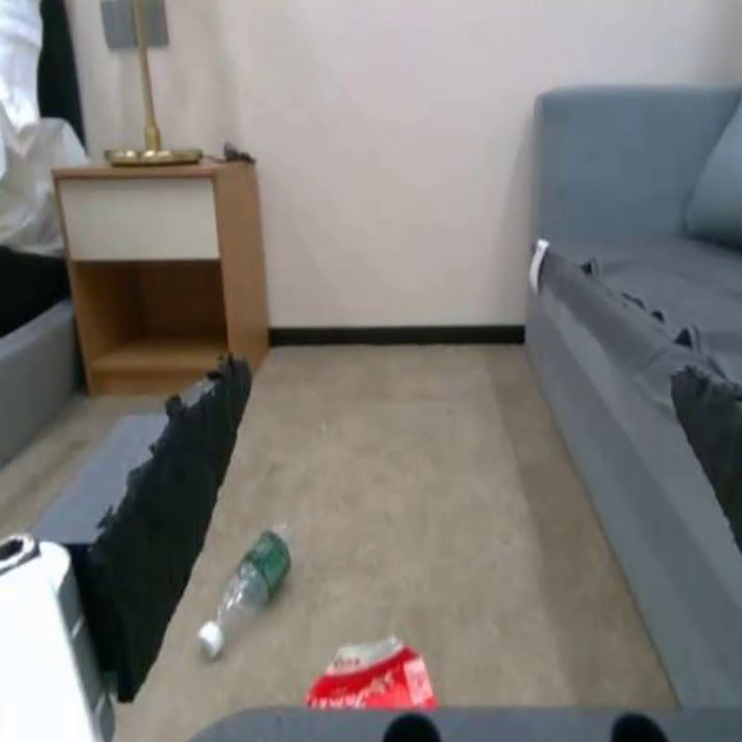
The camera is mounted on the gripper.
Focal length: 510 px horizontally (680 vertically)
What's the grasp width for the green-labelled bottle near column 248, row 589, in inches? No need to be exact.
It measures about 2 inches.
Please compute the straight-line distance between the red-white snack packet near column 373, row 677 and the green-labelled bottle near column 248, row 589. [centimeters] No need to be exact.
About 22 centimeters.
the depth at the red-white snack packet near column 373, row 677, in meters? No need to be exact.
I'd say 0.60 meters.
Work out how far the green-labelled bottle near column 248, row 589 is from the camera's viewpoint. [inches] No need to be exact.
The camera is 28 inches from the green-labelled bottle near column 248, row 589.
